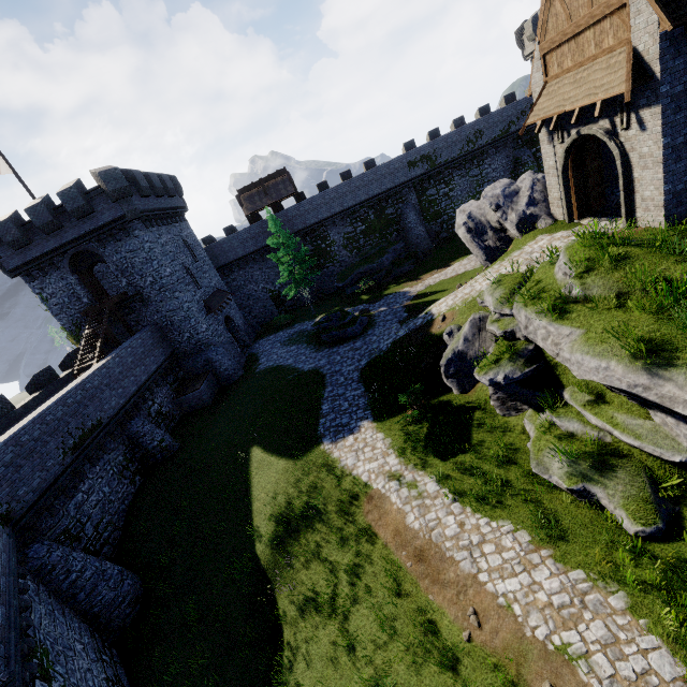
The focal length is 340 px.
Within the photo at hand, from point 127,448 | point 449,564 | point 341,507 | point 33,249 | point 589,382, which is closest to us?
point 449,564

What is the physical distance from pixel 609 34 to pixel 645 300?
9.98m

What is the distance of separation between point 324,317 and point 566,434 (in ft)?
62.5

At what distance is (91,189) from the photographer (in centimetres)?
2291

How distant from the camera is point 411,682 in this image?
8.59 m

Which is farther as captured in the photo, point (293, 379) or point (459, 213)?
point (293, 379)

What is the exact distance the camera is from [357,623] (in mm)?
10352

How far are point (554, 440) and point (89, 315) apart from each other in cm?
2855

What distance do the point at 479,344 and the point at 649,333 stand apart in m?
6.92

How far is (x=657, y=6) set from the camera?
974 cm

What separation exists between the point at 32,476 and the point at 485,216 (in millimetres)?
25834

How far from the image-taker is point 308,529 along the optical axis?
13.6 metres

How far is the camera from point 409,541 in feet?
35.8

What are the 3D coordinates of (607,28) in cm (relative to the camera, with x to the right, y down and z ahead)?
(877, -1048, 1143)

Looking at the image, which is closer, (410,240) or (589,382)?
(589,382)

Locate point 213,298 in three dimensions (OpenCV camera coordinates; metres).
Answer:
(-11.79, -4.03, 31.05)

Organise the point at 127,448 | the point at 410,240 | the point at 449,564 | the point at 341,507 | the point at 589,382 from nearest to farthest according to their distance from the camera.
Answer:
the point at 449,564, the point at 589,382, the point at 341,507, the point at 127,448, the point at 410,240

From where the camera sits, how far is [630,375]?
7.63 meters

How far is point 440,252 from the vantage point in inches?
1420

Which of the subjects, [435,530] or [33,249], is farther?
[33,249]

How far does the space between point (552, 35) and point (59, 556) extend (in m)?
28.3

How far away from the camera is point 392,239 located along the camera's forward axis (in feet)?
131

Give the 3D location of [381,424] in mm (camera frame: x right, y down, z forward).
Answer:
(1740, 3701, 15688)
